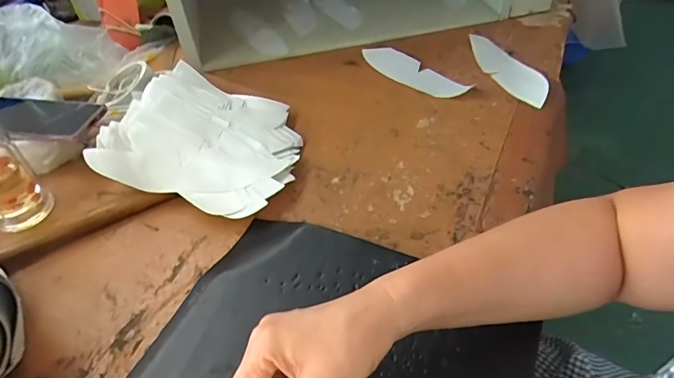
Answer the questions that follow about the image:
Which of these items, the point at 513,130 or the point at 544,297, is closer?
the point at 544,297

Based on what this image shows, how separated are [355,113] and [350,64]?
0.143 m

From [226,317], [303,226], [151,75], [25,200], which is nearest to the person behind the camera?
[226,317]

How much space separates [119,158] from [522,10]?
70.6cm

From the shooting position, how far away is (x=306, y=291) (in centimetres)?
44.0

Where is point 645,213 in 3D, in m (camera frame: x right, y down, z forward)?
(0.226, 0.018, 0.324)

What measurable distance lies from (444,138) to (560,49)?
273mm

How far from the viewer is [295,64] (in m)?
0.732

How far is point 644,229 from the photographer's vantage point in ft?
1.051

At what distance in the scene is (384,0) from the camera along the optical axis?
2.538 ft

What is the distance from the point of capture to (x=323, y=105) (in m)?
0.668

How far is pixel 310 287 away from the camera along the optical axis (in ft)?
1.447

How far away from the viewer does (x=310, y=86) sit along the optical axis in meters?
0.691

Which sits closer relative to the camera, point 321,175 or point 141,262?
point 141,262

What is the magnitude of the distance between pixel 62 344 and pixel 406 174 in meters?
0.404

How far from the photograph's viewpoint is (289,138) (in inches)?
23.84

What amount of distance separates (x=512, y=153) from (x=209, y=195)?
373 millimetres

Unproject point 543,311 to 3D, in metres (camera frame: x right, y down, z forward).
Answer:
(0.164, 0.097, 0.353)

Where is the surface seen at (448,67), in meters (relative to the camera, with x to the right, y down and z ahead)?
(0.185, -0.201, 0.742)

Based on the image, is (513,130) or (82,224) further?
(513,130)

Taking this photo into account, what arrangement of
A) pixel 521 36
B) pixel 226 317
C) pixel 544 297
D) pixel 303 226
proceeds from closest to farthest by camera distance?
pixel 544 297
pixel 226 317
pixel 303 226
pixel 521 36

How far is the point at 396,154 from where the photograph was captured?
591 mm

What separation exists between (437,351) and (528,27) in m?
0.614
